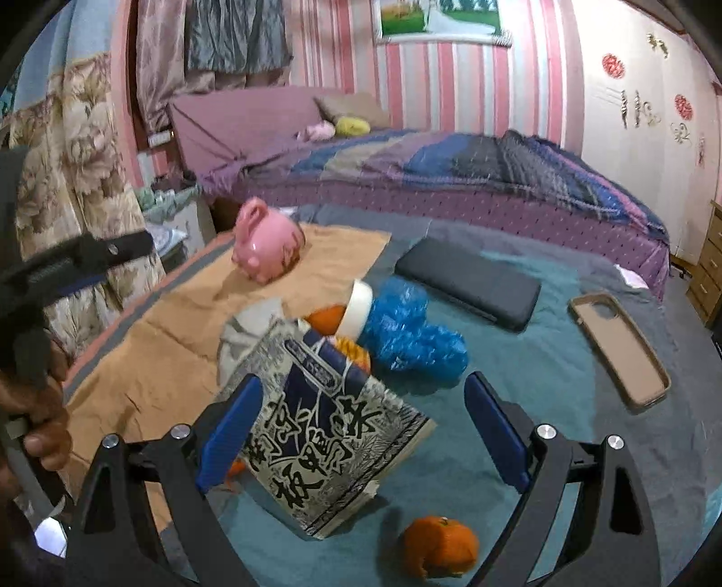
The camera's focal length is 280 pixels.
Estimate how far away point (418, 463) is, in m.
0.15
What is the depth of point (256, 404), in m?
0.10
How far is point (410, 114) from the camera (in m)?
2.29
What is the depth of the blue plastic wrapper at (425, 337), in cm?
20.9
